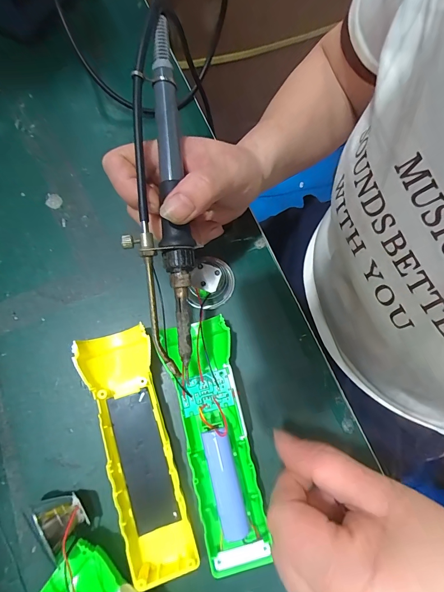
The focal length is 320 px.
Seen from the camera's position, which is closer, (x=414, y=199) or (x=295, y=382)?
(x=414, y=199)

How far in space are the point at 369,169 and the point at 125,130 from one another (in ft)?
0.781

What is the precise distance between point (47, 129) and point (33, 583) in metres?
0.367

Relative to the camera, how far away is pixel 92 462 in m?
0.237

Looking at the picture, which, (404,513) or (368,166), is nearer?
(404,513)

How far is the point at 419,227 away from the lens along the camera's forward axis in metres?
0.176

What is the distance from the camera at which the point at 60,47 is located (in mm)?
347

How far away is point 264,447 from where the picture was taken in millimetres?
240

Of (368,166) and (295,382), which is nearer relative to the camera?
(368,166)

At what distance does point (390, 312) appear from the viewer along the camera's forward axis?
7.76 inches

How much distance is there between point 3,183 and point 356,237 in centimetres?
30.4

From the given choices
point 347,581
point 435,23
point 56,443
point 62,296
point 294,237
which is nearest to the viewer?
point 347,581

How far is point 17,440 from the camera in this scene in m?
0.238

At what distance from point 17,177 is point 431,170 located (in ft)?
1.062

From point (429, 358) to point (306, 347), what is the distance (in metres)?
0.092

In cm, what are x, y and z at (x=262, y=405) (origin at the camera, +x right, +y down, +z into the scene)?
(3.1, 8.4, 24.7)

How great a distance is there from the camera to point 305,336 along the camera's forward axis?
0.857 feet

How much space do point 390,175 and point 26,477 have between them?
31.4 cm

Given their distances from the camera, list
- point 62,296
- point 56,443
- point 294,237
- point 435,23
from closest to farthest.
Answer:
point 435,23 → point 56,443 → point 62,296 → point 294,237

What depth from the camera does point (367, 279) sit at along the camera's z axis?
0.208 metres

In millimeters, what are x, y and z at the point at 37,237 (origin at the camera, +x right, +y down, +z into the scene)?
(-159, -50, 279)

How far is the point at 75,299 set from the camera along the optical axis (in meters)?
0.264

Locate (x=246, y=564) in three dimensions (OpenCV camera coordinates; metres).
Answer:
(0.016, 0.175, 0.210)
